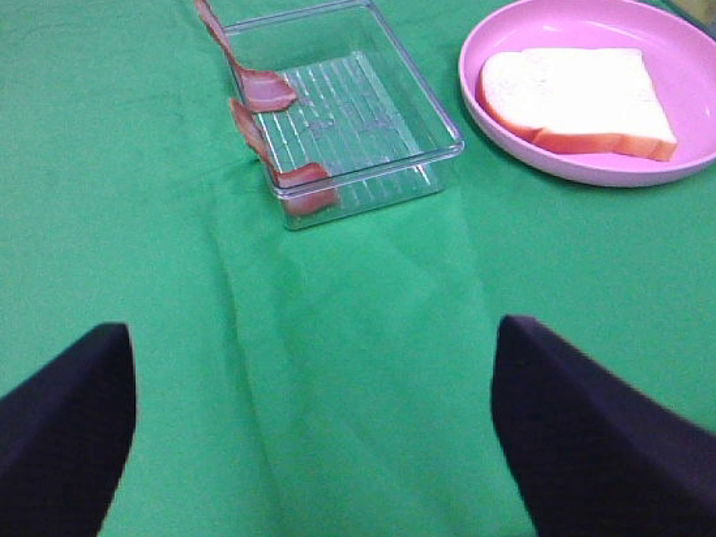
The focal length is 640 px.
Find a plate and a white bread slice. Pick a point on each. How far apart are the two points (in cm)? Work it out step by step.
Plate: pixel (687, 67), depth ≈ 52.3 cm
White bread slice: pixel (571, 101), depth ≈ 48.3 cm
Offset in the image plane ≈ 11.4 cm
Depth offset = 52.3 - 48.3 = 4.0 cm
Straight-line distance = sqrt(offset in the image plane^2 + depth offset^2) = sqrt(11.4^2 + 4.0^2) = 12.1 cm
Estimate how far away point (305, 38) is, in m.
0.552
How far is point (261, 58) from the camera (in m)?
0.553
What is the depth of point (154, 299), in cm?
41.6
